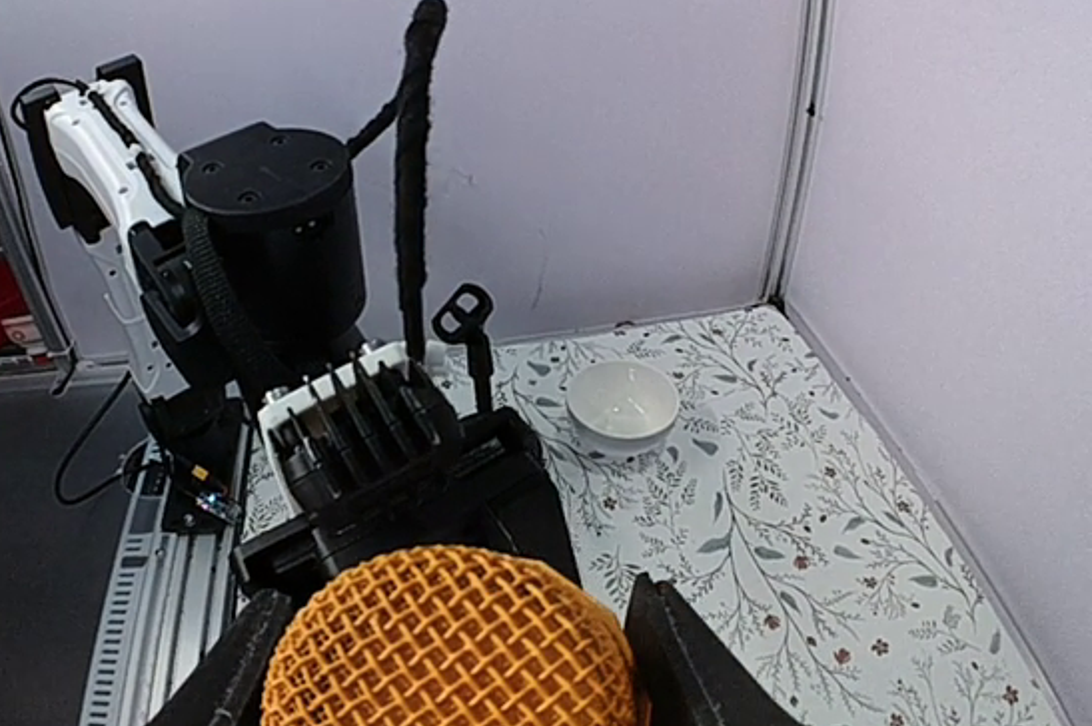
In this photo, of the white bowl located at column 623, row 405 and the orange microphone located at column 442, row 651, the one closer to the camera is the orange microphone.
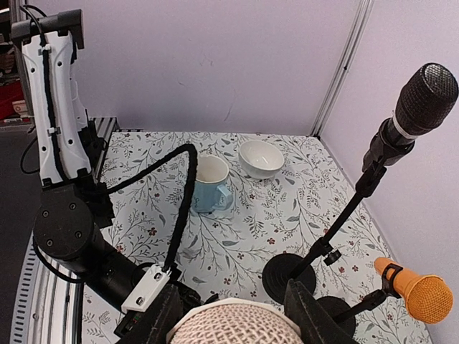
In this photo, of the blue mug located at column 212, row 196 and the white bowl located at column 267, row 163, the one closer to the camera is the blue mug.
